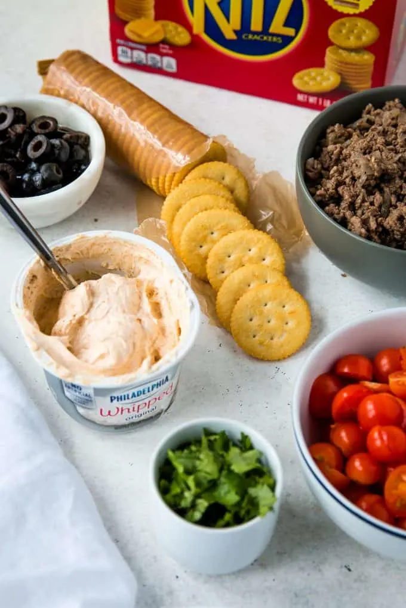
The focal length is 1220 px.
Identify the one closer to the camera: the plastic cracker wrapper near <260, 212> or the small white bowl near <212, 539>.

the small white bowl

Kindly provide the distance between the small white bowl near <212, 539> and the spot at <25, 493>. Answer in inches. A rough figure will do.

approx. 4 inches

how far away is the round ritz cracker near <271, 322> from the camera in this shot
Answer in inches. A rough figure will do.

approx. 29 inches

